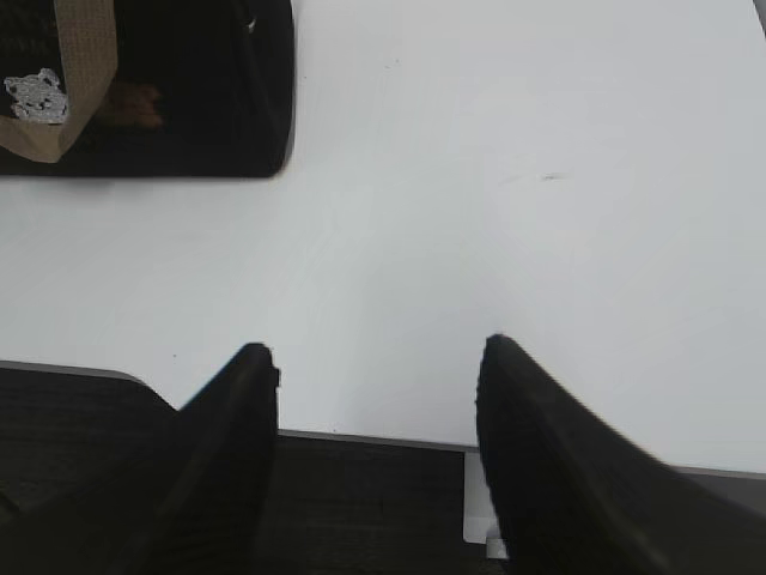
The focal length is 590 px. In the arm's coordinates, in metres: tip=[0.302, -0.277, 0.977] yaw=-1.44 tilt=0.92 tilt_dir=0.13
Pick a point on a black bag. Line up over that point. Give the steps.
Black bag: pixel (198, 104)
Spot straight below the gripper: (372, 504)
Offset right in the image ≈ -0.097 m
Offset up in the image ≈ 0.201 m
Image right, in the arm's axes = (cos(yaw), sin(yaw)) = (cos(-1.44), sin(-1.44)) = (0.130, -0.991)
Image up, in the arm's axes = (-sin(yaw), cos(yaw)) = (0.991, 0.130)
Move = offset right * image right + offset up * image up = -0.097 * (0.130, -0.991) + 0.201 * (0.991, 0.130) = (0.187, 0.122) m
Goal = tip + move = (0.302, -0.277) + (0.187, 0.122) = (0.489, -0.155) m
Length of the move = sqrt(0.187^2 + 0.122^2) = 0.223 m
Lined up already (within 0.02 m)? 0.223 >= 0.02, so no
